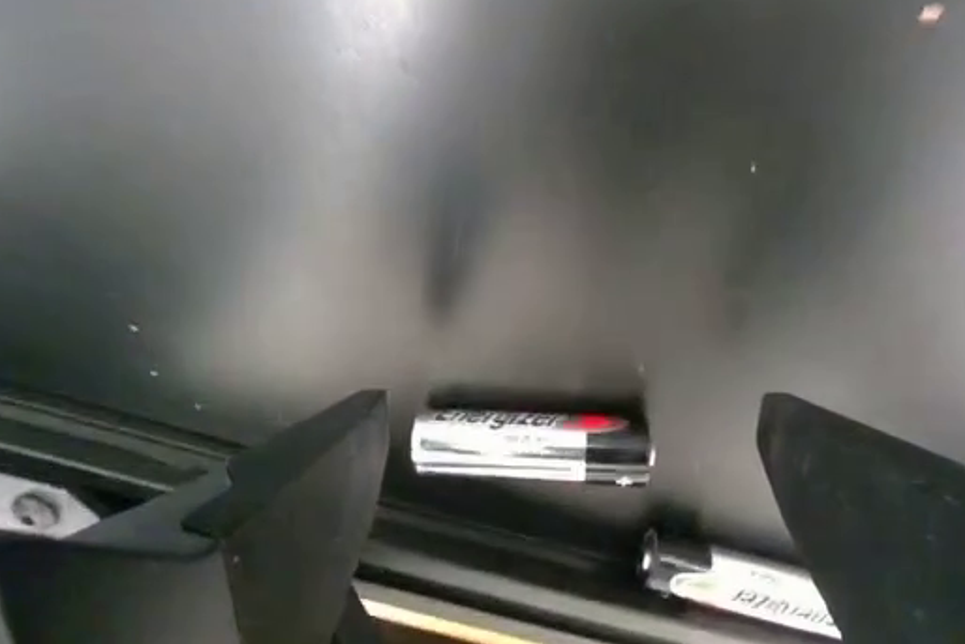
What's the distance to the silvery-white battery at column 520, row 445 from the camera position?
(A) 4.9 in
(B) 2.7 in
A
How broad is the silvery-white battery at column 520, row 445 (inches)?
0.5 in
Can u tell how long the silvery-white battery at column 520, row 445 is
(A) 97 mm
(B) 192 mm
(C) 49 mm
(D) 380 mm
C
